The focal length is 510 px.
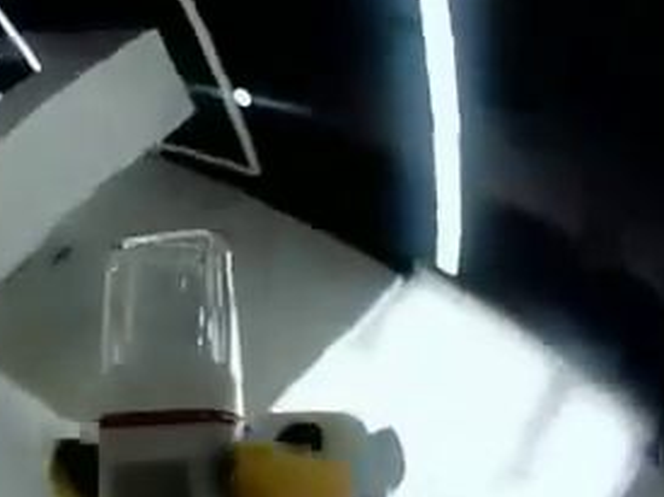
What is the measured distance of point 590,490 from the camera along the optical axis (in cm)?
209.6

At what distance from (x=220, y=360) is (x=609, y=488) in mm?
2682

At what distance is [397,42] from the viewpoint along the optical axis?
2347 millimetres

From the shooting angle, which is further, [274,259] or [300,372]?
[274,259]

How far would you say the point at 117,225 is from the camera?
137.15 inches

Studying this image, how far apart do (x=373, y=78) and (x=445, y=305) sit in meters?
1.27

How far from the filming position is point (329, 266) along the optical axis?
10.122ft

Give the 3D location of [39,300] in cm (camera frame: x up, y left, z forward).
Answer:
(-28.5, 196.8, 307.3)

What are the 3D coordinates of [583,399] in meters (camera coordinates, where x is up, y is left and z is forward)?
(-0.663, -1.374, 2.417)

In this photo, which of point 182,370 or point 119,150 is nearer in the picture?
point 182,370

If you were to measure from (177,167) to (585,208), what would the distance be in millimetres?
2908

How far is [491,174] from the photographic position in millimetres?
2476

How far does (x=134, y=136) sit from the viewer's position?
285.3 cm

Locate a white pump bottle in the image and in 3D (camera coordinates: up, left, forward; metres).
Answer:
(170,490), at (-0.044, 0.029, 0.082)

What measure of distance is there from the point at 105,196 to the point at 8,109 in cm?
135.3

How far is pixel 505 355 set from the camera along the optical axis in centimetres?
261.8

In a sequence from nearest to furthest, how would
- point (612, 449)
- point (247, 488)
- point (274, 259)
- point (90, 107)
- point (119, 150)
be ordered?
point (247, 488)
point (612, 449)
point (90, 107)
point (119, 150)
point (274, 259)

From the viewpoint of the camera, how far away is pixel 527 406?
7.931 ft
